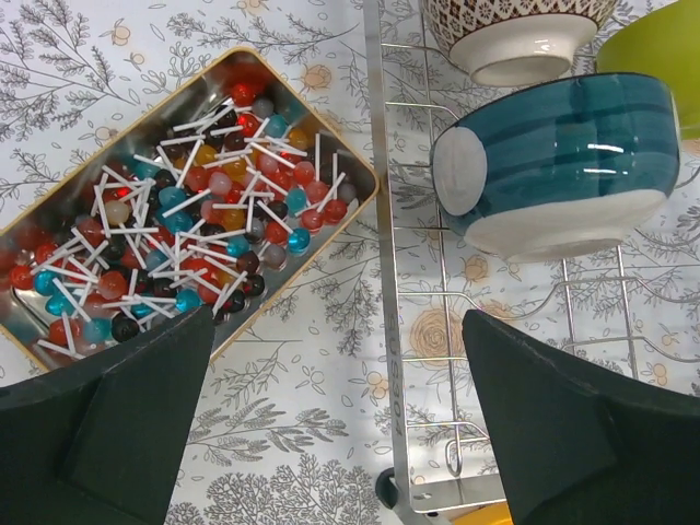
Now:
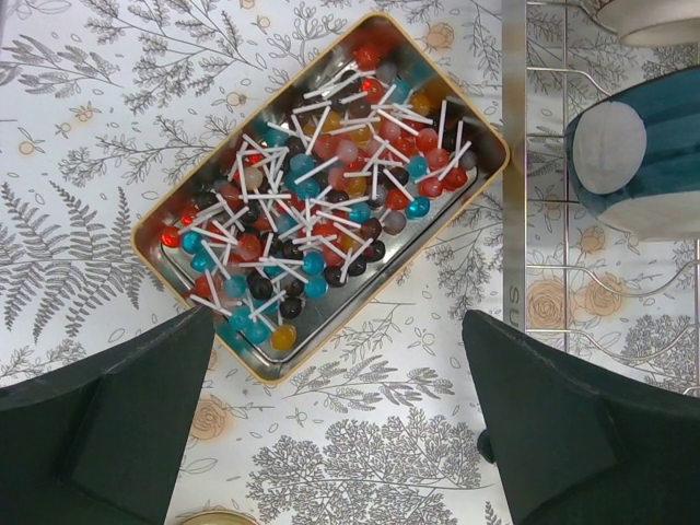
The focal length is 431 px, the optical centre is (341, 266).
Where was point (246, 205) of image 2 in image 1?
[107, 239]
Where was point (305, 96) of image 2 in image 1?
[175, 129]
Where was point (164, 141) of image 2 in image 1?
[22, 176]
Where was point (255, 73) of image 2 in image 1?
[127, 108]
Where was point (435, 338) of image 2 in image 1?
[325, 376]
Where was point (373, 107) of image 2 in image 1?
[246, 140]
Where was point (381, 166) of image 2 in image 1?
[256, 199]
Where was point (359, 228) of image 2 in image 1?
[235, 262]
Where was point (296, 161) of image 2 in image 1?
[165, 194]
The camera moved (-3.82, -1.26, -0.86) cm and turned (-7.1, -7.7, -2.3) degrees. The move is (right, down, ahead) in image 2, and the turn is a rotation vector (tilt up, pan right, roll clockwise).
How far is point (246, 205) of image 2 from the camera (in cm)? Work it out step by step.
In image 1: (107, 239)
Lens distortion: small
With the camera's turn undone = (107, 239) rotated by (7.1, 7.7, 2.3) degrees = (176, 180)
Parallax in x = 176 − 246 = -70 px
Pixels from centre = 176 − 341 = -165 px
Depth = (focal length × move right − pixels from centre × move ahead) / parallax = (431 × (-3.82) − (-165) × (-0.86)) / (-70) = (-1646.42 − 141.9) / (-70) = -1788.32 / (-70) = 25.5 cm
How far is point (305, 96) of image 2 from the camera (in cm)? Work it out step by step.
In image 1: (175, 129)
Lens distortion: small
With the camera's turn undone = (175, 129) rotated by (7.1, 7.7, 2.3) degrees = (239, 69)
Parallax in x = 239 − 305 = -66 px
Pixels from centre = 239 − 341 = -102 px
Depth = (focal length × move right − pixels from centre × move ahead) / parallax = (431 × (-3.82) − (-102) × (-0.86)) / (-66) = (-1646.42 − 87.72) / (-66) = -1734.14 / (-66) = 26.3 cm
